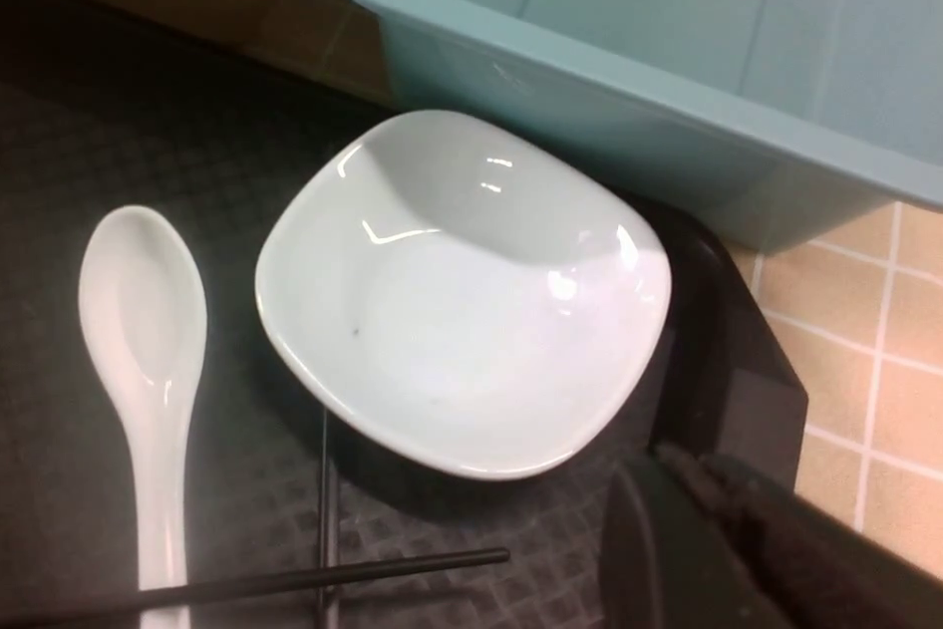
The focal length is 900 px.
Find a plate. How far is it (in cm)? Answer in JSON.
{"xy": [466, 273], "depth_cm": 34.0}
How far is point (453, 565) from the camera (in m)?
0.280
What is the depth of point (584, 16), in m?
0.417
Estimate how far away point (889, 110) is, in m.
0.350
